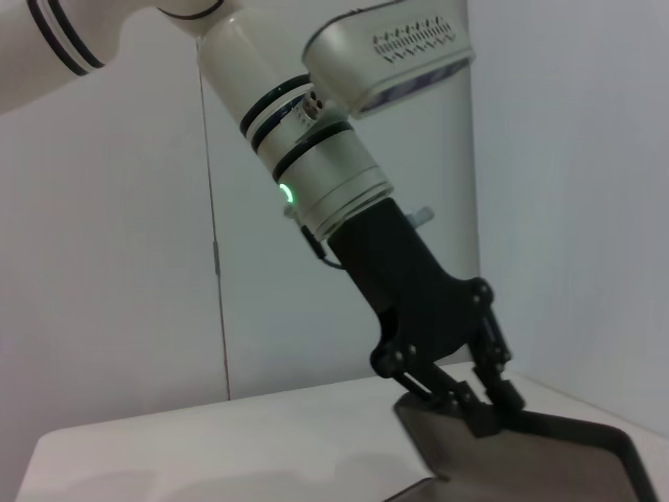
sensor-to-pixel x=77, y=306 distance (inches):
29.8
distance pixel x=226, y=199 to pixel x=445, y=144 (inches):
12.0
camera-to-pixel x=60, y=380 distance (inches):
30.1
sensor-to-pixel x=239, y=328 distance (inches):
32.2
Distance (pixel x=60, y=380, pixel x=237, y=174) (inches):
12.8
depth at pixel x=69, y=343 (inches):
30.0
depth to pixel x=445, y=144 (inches):
34.0
pixel x=226, y=199 depth estimate (inches):
30.9
